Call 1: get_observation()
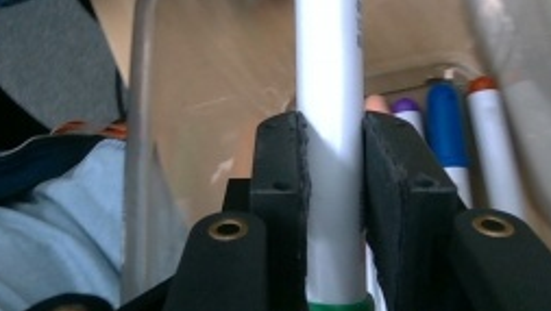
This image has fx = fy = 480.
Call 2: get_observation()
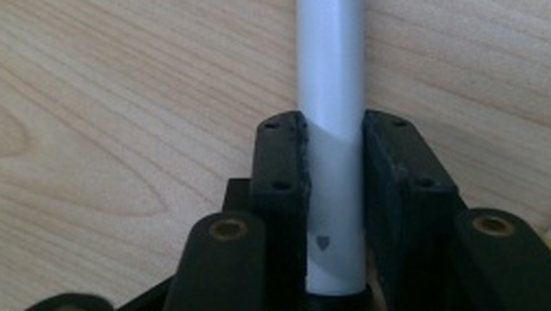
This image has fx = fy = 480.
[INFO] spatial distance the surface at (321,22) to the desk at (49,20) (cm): 7.8
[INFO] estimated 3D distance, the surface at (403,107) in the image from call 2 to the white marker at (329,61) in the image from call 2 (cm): 3.4
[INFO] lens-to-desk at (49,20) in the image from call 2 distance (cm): 12.2
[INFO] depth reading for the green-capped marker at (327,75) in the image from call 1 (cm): 10.1
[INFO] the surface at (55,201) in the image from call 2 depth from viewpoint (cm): 12.3
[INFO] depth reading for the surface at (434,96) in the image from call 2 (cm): 11.0
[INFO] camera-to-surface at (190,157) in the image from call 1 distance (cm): 30.6
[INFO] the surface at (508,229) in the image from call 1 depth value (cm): 7.0
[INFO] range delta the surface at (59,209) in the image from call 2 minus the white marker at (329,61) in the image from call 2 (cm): 3.8
